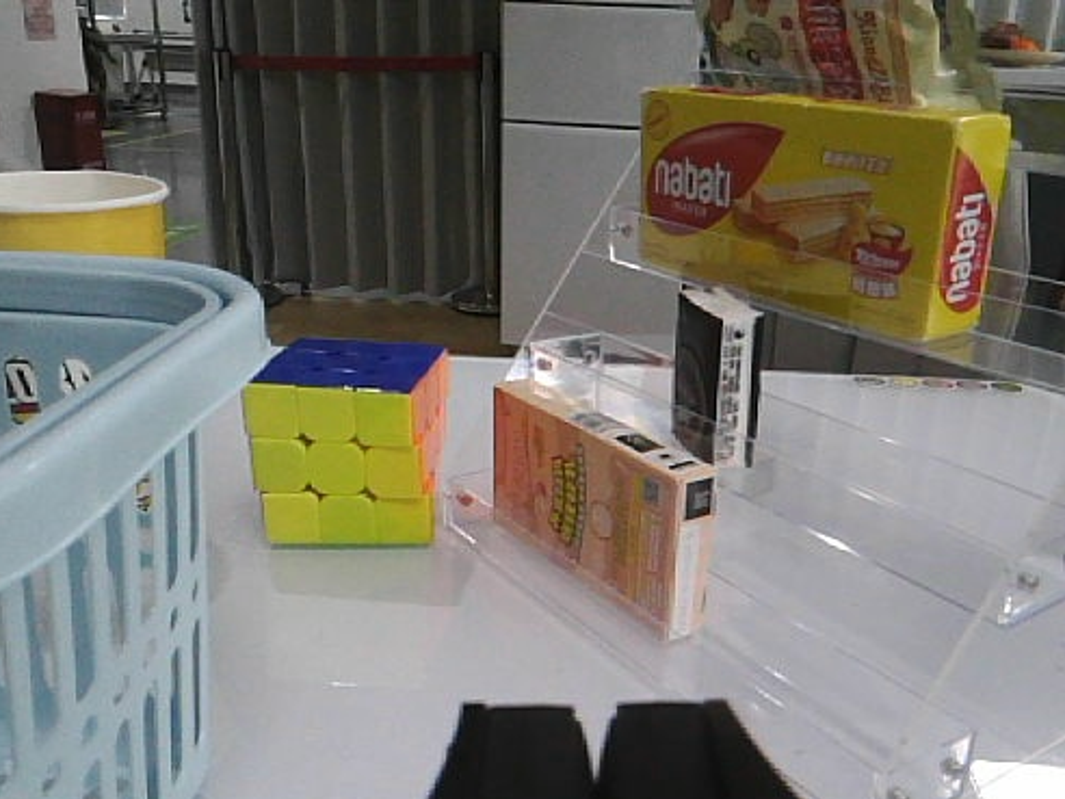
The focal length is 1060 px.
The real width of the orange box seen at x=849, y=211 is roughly 0.092m.
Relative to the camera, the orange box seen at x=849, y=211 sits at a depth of 0.477m.
